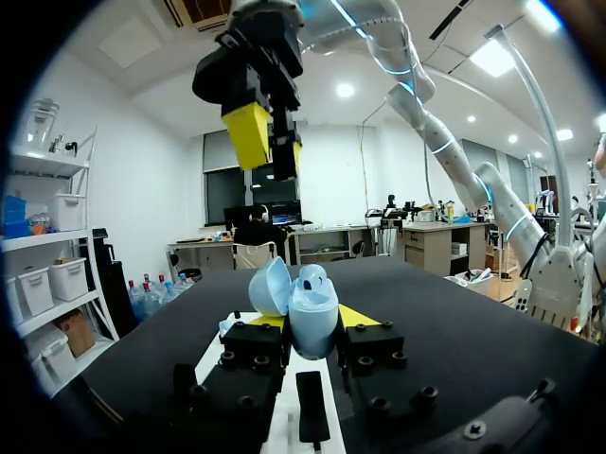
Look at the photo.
Operator: Can you tell how far the spot at pixel x=174, y=151 is from the camera?
Robot: 2.31 m
Operator: How far off is the spot at pixel x=143, y=249 from whoever took this picture?
Robot: 1.65 m
Operator: Okay, the spot at pixel x=222, y=369 versus the spot at pixel x=162, y=249: which one's closer to the camera?
Robot: The spot at pixel x=222, y=369
